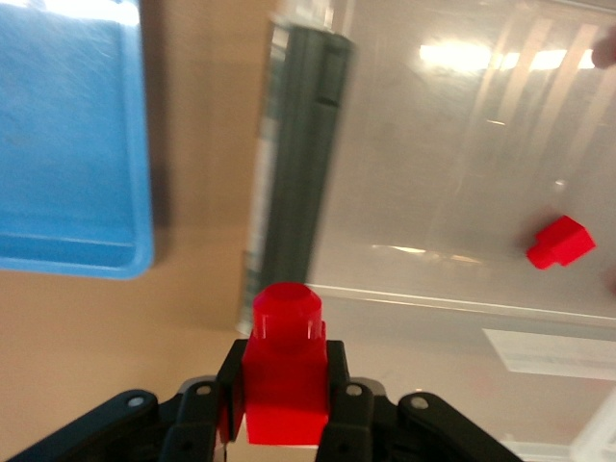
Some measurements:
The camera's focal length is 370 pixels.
Input: What's the end-to-end length of the red block?
[A] 9.4 centimetres
[B] 5.7 centimetres
Output: B
Input: would the red block be more than 5 centimetres across
[A] Yes
[B] No
Output: B
Input: At what distance from the camera does the red block appear?
[A] 12.7 centimetres
[B] 48.8 centimetres
[C] 95.5 centimetres
[D] 24.9 centimetres
Output: A
